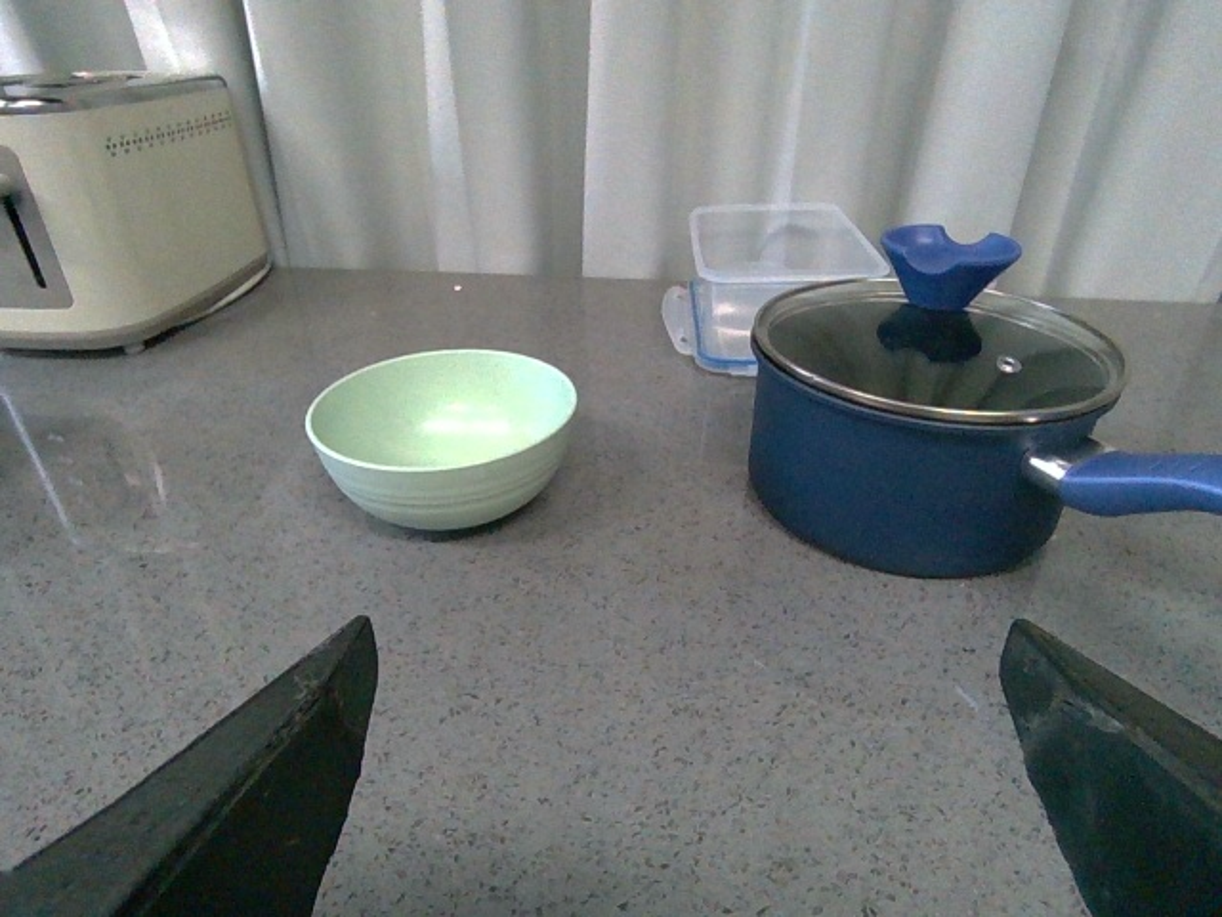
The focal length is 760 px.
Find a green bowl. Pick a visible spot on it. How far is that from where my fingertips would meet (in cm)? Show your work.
Where the fingertips would meet: pixel (671, 638), depth ≈ 10.0 cm
Green bowl: pixel (440, 436), depth ≈ 42.8 cm
Forward = object depth − fingertip depth = 42.8 − 10.0 = 32.8 cm
Right of the fingertips ≈ -10.4 cm
Down from the fingertips ≈ -4.0 cm
Distance = √(forward² + right² + down²) = √(32.8² + (-10.4)² + (-4.0)²) = 34.6 cm
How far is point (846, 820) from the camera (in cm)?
23.9
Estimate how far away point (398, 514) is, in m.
0.344
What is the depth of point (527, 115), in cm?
67.2
